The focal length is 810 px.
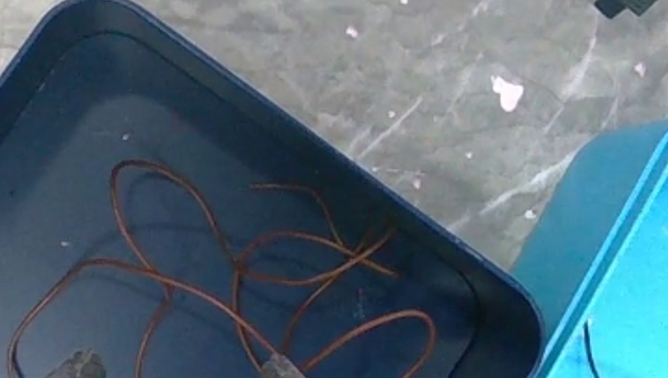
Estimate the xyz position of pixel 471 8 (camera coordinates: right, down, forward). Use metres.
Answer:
(0.049, -0.066, 0.316)

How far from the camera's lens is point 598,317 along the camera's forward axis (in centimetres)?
32.1

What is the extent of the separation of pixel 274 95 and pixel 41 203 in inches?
3.66

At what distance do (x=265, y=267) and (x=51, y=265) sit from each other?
78mm

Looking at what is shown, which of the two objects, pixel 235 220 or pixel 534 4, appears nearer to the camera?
pixel 235 220

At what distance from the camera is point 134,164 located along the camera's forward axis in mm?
276

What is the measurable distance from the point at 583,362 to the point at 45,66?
0.227 metres

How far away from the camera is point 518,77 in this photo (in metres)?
0.319

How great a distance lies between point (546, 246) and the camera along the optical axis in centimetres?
30.2

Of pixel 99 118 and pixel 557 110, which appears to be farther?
pixel 557 110

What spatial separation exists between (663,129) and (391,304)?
0.107m

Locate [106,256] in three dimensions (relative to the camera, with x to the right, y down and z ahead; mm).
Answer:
(-82, 24, 281)

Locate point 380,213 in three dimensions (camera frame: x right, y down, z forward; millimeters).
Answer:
(16, 9, 296)

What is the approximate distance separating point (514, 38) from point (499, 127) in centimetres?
3.4

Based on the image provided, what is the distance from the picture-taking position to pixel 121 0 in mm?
230

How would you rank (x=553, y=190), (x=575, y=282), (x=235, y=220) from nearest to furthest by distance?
(x=575, y=282)
(x=235, y=220)
(x=553, y=190)

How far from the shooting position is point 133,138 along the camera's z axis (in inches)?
11.22

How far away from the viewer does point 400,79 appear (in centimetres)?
30.9

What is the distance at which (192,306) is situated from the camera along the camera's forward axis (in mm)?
288

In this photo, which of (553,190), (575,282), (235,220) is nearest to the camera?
(575,282)

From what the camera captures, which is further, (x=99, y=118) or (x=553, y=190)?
(x=553, y=190)

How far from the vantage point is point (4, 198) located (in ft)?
0.897

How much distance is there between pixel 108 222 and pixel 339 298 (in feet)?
0.293
